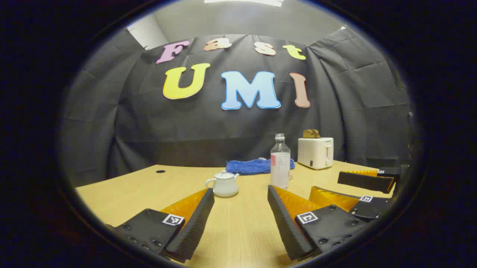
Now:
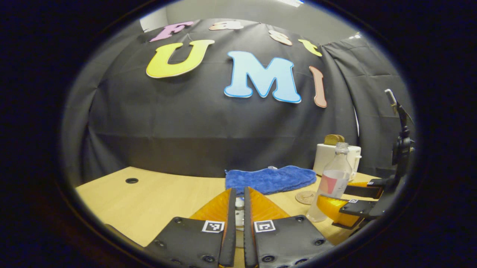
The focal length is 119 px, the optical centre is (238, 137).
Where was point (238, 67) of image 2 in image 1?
[229, 86]
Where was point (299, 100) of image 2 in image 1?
[278, 105]
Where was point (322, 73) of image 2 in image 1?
[305, 76]
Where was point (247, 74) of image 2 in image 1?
[237, 91]
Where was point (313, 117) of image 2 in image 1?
[296, 116]
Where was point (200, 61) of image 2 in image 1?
[202, 84]
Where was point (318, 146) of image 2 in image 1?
[299, 140]
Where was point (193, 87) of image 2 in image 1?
[199, 104]
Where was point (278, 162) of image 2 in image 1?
[267, 154]
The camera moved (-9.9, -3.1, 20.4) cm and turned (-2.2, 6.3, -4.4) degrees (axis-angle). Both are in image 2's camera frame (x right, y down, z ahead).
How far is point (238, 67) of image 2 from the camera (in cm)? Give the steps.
Same point in image 1: (229, 86)
Lens distortion: too large to triangulate
Estimated depth ~ 47.1 cm
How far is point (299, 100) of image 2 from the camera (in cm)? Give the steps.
Same point in image 1: (278, 105)
Lens distortion: too large to triangulate
Estimated depth ~ 52.2 cm
